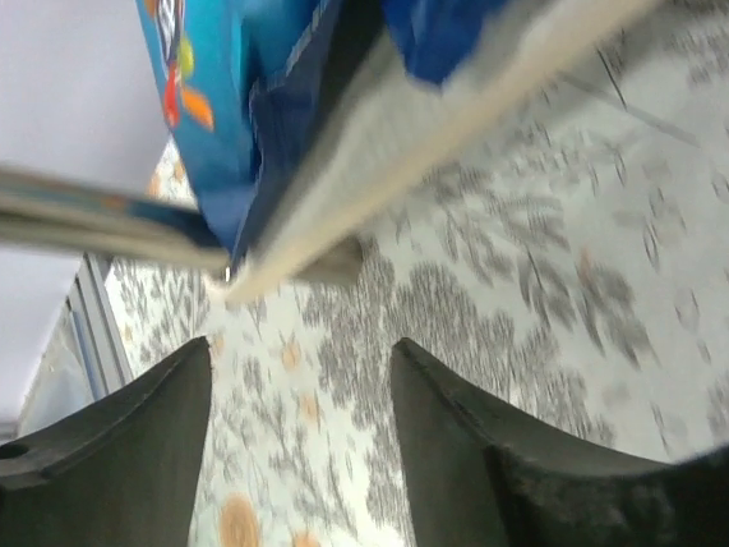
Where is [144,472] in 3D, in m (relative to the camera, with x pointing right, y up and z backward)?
(-0.036, -0.032, -0.085)

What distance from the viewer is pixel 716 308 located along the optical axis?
0.518 feet

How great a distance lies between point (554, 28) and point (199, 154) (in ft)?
0.347

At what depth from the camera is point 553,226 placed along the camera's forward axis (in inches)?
7.51

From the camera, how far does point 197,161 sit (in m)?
0.175

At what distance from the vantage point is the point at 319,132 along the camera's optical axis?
176 millimetres

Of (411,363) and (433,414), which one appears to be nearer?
(433,414)

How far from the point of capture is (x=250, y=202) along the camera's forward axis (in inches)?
6.91

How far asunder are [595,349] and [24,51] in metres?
0.388

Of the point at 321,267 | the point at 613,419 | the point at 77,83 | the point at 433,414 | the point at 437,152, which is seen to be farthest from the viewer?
the point at 77,83

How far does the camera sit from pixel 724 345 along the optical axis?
15.6 cm

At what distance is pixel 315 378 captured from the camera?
0.261 metres

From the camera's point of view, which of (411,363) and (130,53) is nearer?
(411,363)

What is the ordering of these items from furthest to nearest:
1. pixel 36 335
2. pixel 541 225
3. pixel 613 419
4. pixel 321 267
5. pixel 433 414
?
pixel 36 335 → pixel 321 267 → pixel 541 225 → pixel 613 419 → pixel 433 414

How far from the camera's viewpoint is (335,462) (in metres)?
0.247

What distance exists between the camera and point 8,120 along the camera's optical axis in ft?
1.231

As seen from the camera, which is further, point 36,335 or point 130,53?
point 36,335

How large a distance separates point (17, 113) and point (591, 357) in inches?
15.86

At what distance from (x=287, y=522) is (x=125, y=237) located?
0.551 feet

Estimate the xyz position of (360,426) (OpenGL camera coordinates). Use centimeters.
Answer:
(-0.2, -6.6, -23.9)

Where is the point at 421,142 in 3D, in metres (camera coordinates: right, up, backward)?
(0.015, 0.034, -0.148)

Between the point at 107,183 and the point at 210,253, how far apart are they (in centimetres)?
31.5

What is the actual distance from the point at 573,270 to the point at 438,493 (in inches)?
4.28
